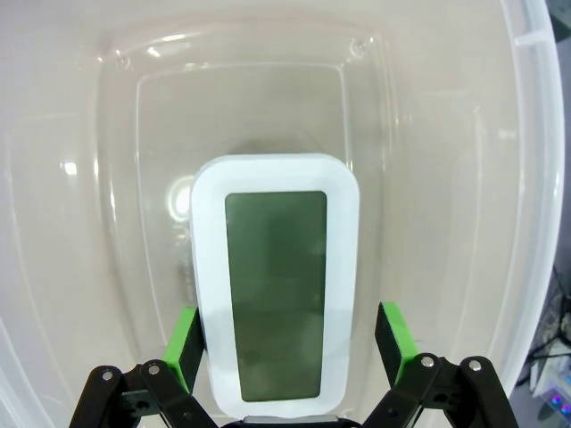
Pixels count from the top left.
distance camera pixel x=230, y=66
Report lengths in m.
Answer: About 0.16 meters
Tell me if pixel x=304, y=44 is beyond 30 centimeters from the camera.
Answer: No
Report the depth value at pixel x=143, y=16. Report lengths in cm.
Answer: About 14 centimeters
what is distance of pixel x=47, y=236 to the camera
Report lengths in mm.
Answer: About 168 millimeters
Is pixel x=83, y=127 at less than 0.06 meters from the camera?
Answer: No
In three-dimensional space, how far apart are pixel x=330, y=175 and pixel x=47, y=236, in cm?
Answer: About 18 centimeters
